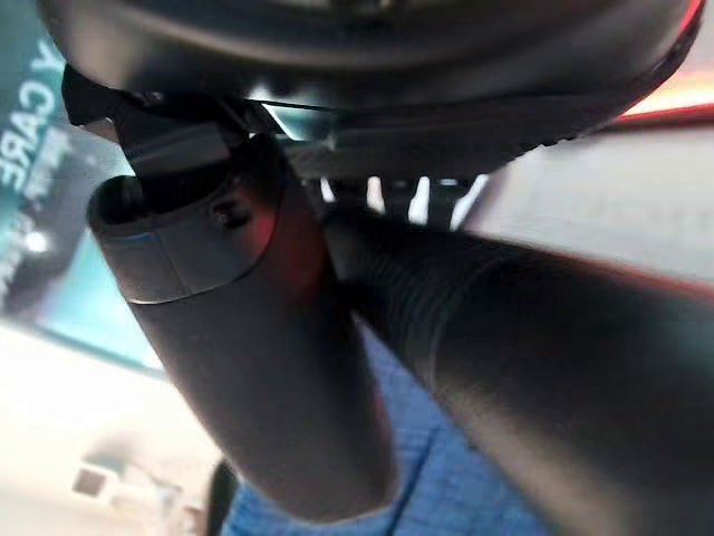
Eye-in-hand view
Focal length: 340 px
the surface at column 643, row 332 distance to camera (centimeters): 5
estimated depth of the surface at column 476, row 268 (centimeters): 7
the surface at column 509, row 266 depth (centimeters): 7
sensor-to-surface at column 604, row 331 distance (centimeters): 5
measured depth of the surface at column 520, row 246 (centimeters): 7
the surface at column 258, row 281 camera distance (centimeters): 6
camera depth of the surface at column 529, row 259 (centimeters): 7
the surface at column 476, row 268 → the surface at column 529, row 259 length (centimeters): 1
